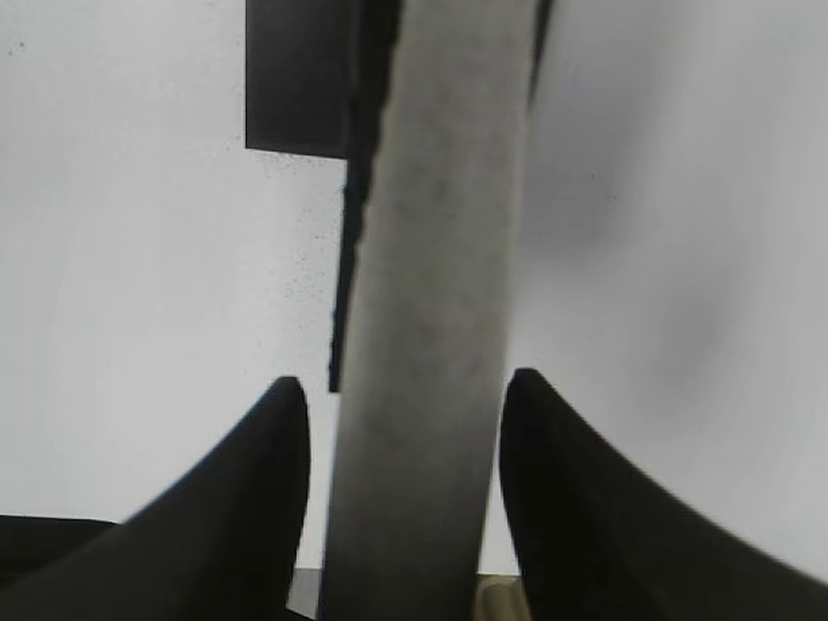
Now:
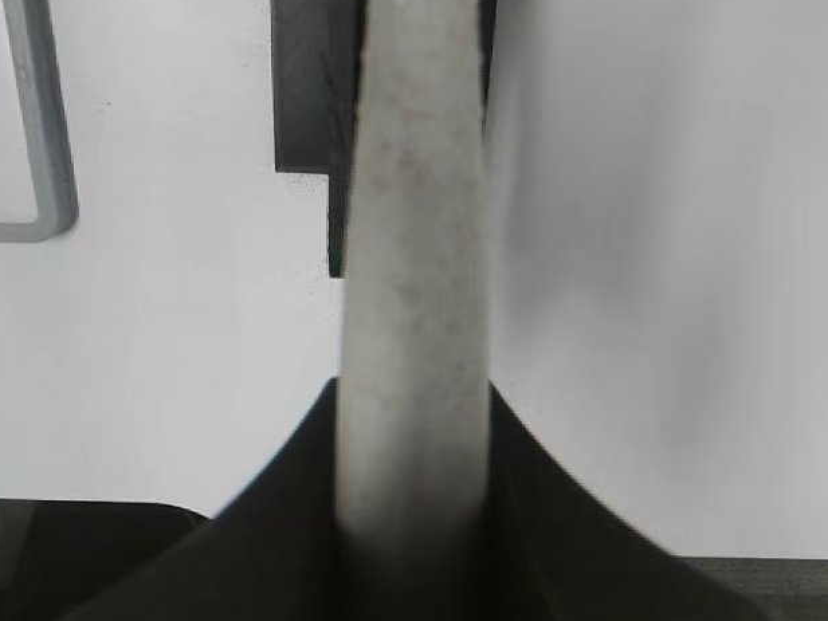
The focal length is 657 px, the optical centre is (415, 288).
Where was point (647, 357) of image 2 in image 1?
[673, 379]
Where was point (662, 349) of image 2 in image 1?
[691, 371]
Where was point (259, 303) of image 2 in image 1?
[219, 303]
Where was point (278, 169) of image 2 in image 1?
[250, 146]
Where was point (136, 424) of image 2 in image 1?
[64, 434]
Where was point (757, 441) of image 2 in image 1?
[777, 468]
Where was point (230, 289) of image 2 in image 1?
[182, 285]
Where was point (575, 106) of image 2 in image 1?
[632, 84]
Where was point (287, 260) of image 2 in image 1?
[256, 254]
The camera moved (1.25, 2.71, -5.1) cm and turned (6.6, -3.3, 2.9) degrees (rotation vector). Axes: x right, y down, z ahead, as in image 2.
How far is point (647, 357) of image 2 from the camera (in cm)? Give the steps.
Same point in image 1: (673, 379)
Lens distortion: small
Corrected for the turn = (673, 379) rotated by (-6.6, 3.3, -2.9) degrees = (731, 446)
Shift in y = 446 - 357 = 89 px
Pixels from centre = 446 - 288 = 158 px
Depth = (focal length * move down - pixels from centre * move ahead) / shift = (657 * 2.71 - 158 * (-5.1)) / 89 = (1780.47 - (-805.8)) / 89 = 2586.27 / 89 = 29.1 cm
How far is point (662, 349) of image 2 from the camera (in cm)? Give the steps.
Same point in image 1: (691, 371)
Lens distortion: small
Corrected for the turn = (691, 371) rotated by (-6.6, 3.3, -2.9) degrees = (749, 437)
Shift in y = 437 - 349 = 88 px
Pixels from centre = 437 - 288 = 149 px
Depth = (focal length * move down - pixels from centre * move ahead) / shift = (657 * 2.71 - 149 * (-5.1)) / 88 = (1780.47 - (-759.9)) / 88 = 2540.37 / 88 = 28.9 cm
